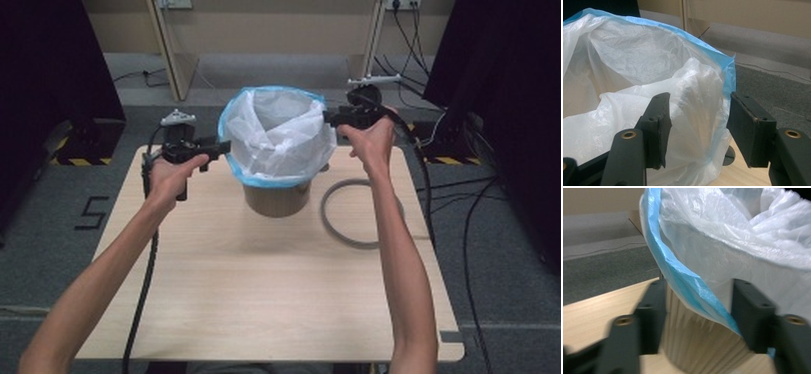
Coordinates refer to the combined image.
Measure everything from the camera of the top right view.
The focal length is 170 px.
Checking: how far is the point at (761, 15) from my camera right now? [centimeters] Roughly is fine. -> 125 centimeters.
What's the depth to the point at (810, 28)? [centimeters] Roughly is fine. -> 117 centimeters.
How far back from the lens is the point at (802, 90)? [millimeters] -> 1299 millimeters.
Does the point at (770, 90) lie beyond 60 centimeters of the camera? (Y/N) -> Y.
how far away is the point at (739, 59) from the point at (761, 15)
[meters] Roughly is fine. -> 0.45 meters.
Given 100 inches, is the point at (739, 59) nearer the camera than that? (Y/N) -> Y.
